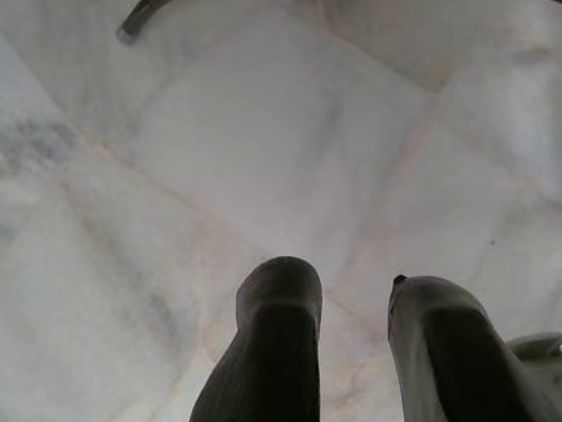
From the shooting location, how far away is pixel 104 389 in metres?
0.701

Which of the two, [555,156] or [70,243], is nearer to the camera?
[555,156]

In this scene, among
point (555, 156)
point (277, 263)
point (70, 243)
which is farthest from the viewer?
point (70, 243)

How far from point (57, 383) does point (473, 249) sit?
1.934 feet

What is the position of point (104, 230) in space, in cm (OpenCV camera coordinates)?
(-24.1, 2.8, 71.8)

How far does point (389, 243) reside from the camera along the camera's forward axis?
0.654m

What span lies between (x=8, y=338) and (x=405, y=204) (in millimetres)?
580

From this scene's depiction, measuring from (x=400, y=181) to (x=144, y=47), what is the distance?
40.1 centimetres

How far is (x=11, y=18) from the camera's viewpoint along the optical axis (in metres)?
0.797

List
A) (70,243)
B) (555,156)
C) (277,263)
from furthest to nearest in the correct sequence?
(70,243)
(555,156)
(277,263)

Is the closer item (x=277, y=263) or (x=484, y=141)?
(x=277, y=263)

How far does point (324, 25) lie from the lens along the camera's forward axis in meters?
0.702

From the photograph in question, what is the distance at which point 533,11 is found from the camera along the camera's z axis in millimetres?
662

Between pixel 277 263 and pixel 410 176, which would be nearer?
pixel 277 263

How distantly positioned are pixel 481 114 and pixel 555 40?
134 mm

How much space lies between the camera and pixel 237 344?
7.6 centimetres

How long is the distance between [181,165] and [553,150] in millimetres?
486

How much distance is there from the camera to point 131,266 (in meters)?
0.708

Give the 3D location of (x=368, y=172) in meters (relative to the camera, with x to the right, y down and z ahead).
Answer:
(0.114, -0.049, 0.667)

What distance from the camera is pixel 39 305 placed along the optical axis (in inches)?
28.61

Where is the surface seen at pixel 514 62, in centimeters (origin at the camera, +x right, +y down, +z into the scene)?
(30.3, -19.2, 65.6)

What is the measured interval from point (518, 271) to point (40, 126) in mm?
680

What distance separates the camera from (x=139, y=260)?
0.706 m
